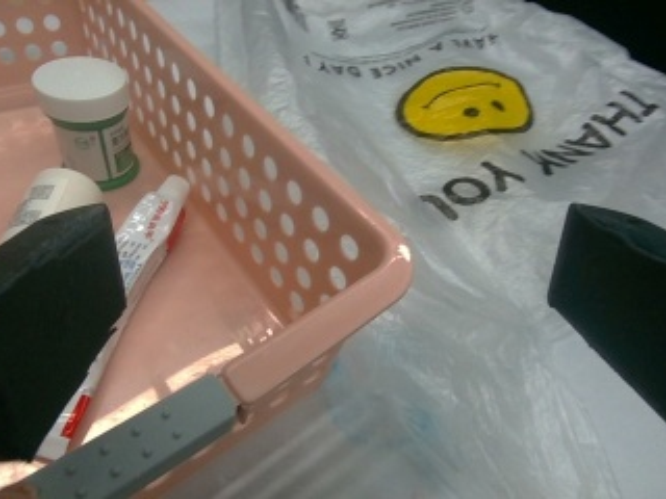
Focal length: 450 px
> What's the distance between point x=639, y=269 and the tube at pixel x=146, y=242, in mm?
179 millimeters
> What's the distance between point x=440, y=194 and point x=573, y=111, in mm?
190 millimeters
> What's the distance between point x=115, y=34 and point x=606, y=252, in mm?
254 millimeters
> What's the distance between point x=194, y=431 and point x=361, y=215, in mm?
78 millimeters
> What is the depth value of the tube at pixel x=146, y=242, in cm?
19.4 centimeters
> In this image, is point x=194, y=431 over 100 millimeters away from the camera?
no
